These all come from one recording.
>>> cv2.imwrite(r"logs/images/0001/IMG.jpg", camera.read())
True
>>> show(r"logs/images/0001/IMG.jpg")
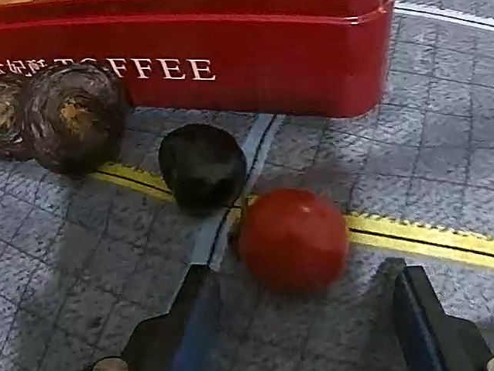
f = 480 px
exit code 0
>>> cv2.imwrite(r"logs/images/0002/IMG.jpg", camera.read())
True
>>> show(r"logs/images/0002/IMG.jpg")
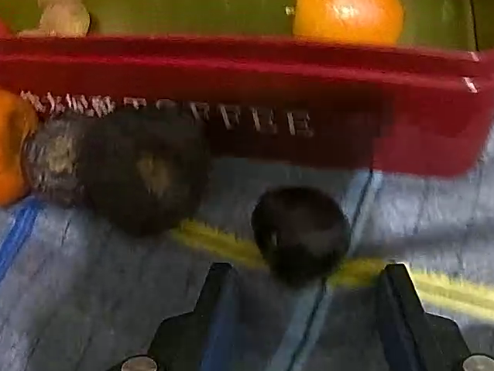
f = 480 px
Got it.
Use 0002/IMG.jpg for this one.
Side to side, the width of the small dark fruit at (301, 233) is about 2.4 centimetres.
